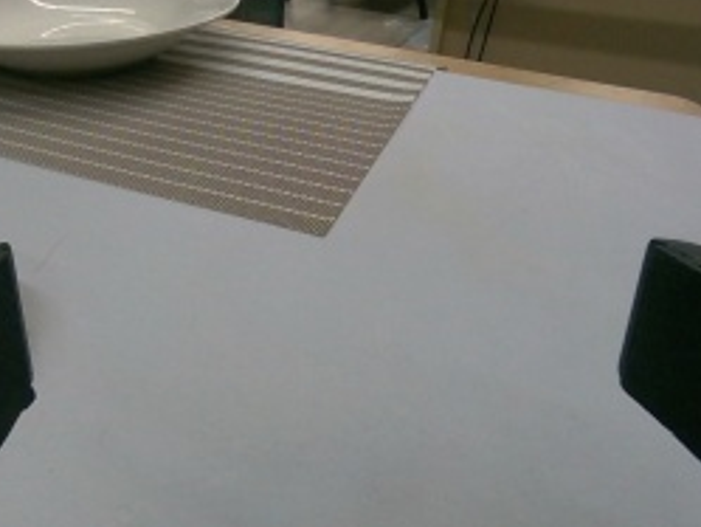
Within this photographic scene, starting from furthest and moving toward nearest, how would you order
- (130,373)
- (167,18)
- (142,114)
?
(167,18)
(142,114)
(130,373)

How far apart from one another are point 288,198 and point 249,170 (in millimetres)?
30

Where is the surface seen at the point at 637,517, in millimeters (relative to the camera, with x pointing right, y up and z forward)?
(69, -62, 155)

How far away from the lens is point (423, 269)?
22.9 centimetres

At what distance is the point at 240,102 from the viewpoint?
1.115ft

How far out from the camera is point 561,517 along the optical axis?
0.153 m

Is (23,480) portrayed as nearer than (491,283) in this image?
Yes

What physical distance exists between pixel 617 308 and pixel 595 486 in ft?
0.257

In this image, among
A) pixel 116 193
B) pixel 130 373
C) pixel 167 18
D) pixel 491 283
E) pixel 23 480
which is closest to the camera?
pixel 23 480

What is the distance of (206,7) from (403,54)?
0.137m

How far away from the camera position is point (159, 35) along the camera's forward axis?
1.073 ft

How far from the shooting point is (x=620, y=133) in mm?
343

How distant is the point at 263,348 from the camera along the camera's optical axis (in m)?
0.189

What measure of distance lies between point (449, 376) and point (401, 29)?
2742 millimetres

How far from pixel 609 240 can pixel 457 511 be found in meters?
0.148

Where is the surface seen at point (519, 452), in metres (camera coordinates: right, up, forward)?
(0.044, -0.050, 0.167)

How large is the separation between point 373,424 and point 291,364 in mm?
31

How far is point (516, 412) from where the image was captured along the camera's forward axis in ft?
0.584

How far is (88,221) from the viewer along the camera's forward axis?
235 millimetres

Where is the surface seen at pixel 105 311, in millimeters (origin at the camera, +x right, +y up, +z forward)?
(-81, -16, 195)

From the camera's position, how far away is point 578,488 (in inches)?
6.28

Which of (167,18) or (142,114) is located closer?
(142,114)

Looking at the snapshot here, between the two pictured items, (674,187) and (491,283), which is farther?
(674,187)
